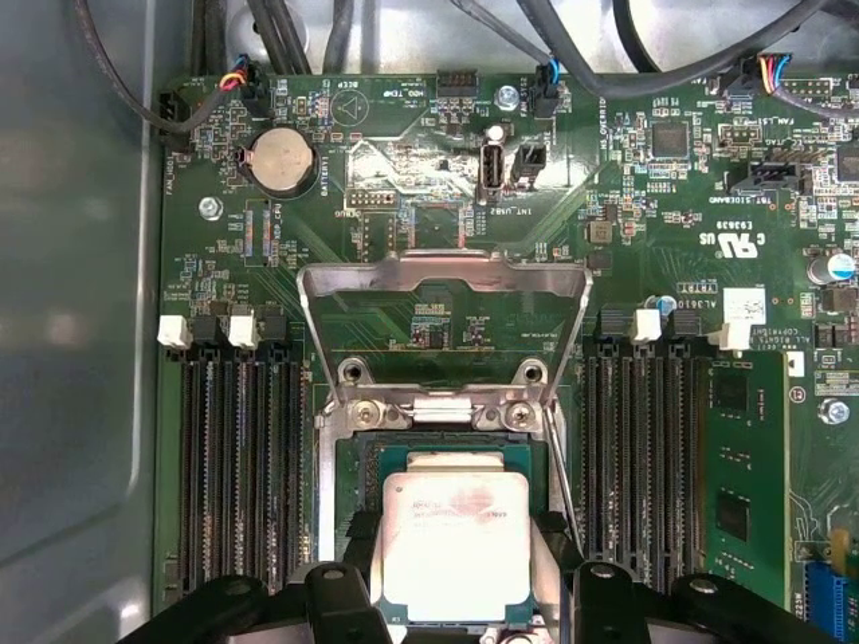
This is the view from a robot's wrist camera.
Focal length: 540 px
required jaw opening for the chip at column 669, row 137 (cm) = 1.1
dist the green board at column 639, row 167 to the chip at column 669, row 137 (cm) = 1.3
